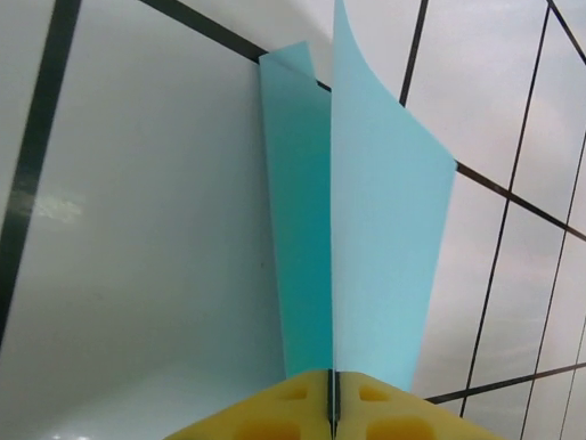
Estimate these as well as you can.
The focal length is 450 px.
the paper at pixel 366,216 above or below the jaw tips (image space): above
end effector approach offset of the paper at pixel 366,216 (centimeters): 6.0
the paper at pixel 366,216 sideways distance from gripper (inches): right 0.4
